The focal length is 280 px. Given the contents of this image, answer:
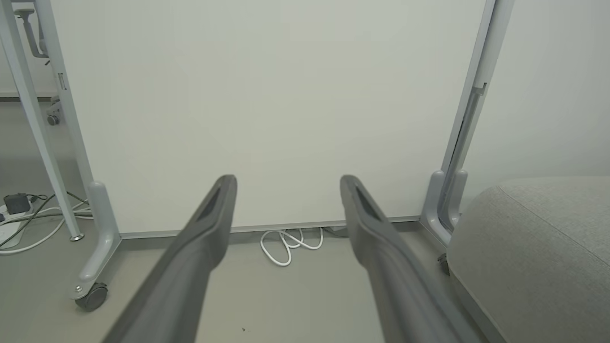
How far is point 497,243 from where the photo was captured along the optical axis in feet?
1.687

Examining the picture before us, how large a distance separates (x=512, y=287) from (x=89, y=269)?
889mm

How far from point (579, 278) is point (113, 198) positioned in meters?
0.951

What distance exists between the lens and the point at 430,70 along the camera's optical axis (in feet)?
2.267

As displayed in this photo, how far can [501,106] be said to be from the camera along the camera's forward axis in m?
0.769

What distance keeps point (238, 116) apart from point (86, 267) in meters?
0.515

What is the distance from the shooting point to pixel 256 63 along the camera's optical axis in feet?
2.025

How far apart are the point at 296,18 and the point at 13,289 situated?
0.970 m

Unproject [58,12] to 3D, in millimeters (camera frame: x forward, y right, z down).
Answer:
(509, -494, -320)

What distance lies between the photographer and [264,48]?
0.606m

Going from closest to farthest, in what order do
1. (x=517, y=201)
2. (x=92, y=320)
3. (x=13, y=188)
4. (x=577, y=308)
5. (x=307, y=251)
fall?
1. (x=577, y=308)
2. (x=517, y=201)
3. (x=92, y=320)
4. (x=307, y=251)
5. (x=13, y=188)

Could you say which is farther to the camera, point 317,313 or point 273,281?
point 273,281

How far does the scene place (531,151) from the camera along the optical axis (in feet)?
2.818

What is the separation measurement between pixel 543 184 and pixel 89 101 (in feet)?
3.208

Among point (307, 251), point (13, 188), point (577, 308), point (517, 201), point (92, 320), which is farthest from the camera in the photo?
point (13, 188)

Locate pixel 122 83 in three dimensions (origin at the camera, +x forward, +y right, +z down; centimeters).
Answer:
(58.9, -40.5, -19.5)

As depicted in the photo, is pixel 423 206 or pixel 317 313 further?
pixel 423 206

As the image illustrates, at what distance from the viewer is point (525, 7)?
2.143 ft

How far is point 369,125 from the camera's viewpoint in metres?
0.732

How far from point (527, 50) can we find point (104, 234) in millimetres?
1227

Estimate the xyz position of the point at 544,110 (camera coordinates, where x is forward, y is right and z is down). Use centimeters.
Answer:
(79.5, 70.4, -18.0)

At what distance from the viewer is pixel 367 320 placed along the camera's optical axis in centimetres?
64.6
